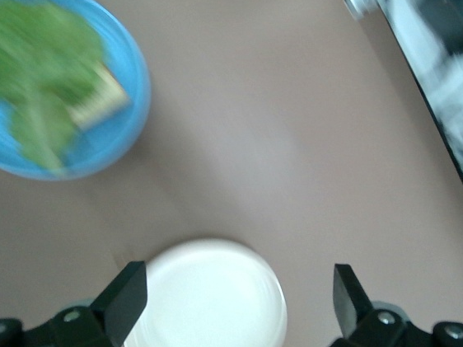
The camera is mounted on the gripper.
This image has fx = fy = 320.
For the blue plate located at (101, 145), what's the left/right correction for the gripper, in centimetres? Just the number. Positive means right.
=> -17.0
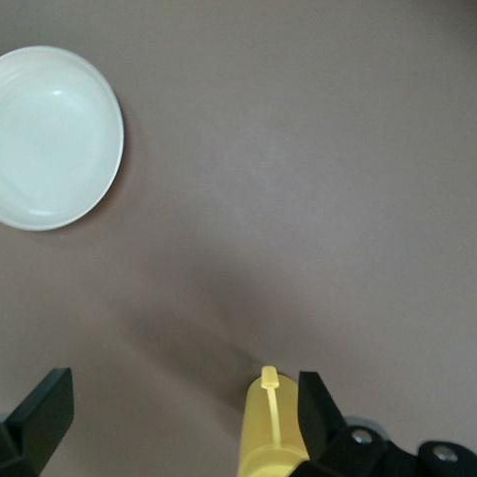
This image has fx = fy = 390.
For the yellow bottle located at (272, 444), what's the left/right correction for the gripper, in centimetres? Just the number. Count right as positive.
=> +5.1
